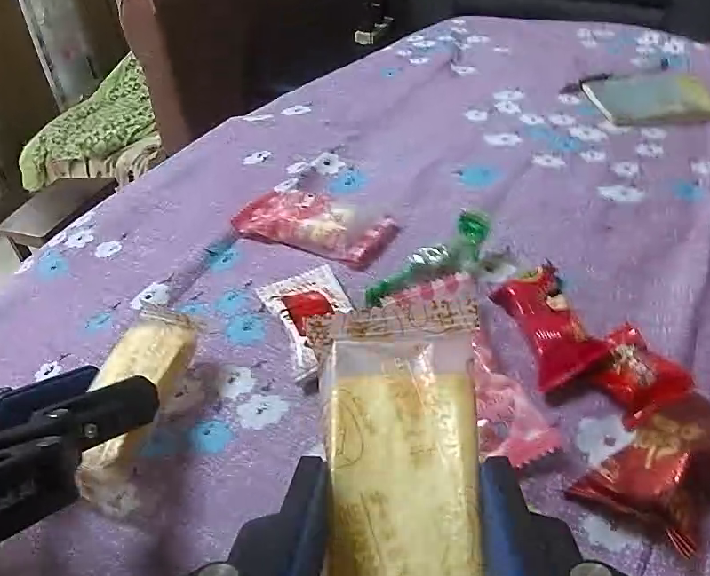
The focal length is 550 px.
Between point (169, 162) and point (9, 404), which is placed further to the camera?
point (169, 162)

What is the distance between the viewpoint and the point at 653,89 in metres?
0.385

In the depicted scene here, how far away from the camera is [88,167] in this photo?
1.863 metres

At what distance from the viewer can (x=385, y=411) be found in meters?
0.121

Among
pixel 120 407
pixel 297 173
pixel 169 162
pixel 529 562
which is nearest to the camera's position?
pixel 529 562

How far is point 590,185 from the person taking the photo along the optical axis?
0.294 m

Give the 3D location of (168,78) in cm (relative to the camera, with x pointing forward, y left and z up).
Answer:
(126.0, 47.8, 53.4)

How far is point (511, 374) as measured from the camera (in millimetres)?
208

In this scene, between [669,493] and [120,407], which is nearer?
[669,493]

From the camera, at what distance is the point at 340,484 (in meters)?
0.113

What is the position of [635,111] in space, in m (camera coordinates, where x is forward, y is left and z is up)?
(0.361, -0.209, 0.139)

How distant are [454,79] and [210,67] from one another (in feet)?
3.355

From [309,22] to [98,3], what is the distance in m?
2.177

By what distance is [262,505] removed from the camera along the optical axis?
7.29 inches

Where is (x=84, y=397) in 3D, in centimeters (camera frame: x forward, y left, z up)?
(17.2, 9.5, -3.6)

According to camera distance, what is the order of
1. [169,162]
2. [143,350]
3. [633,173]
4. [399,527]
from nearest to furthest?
[399,527]
[143,350]
[633,173]
[169,162]

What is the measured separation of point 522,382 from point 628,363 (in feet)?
0.141

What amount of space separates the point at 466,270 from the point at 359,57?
51.31 inches

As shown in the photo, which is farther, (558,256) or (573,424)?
(558,256)

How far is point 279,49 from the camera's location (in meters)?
1.423

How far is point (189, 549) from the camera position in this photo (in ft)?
0.574

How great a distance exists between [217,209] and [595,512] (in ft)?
0.992

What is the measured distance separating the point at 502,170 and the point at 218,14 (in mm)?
1213
